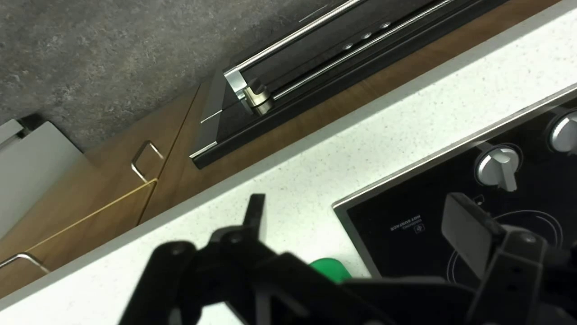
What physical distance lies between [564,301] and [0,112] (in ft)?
4.826

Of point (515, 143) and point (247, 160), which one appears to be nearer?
point (515, 143)

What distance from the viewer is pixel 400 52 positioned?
16.01 inches

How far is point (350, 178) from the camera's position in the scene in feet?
1.082

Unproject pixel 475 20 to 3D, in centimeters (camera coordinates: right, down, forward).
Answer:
(21.9, -16.8, 39.0)

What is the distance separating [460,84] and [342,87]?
0.505 feet

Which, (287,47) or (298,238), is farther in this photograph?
(287,47)

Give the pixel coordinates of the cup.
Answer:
[332, 270]

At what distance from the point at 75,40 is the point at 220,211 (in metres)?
1.026

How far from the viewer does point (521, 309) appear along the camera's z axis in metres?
0.075

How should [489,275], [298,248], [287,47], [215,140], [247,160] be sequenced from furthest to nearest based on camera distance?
[287,47] > [215,140] > [247,160] > [298,248] > [489,275]

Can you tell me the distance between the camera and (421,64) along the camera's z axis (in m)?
0.373

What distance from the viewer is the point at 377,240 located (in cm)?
36.9

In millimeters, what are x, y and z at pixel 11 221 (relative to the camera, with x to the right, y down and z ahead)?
(-717, 149, 851)

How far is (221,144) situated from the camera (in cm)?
44.0

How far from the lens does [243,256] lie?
10.6 cm

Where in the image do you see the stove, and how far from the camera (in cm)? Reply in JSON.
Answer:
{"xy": [388, 243], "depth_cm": 37.3}

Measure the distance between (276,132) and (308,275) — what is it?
1.128 feet

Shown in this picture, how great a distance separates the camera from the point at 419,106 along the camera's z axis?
30.1 cm
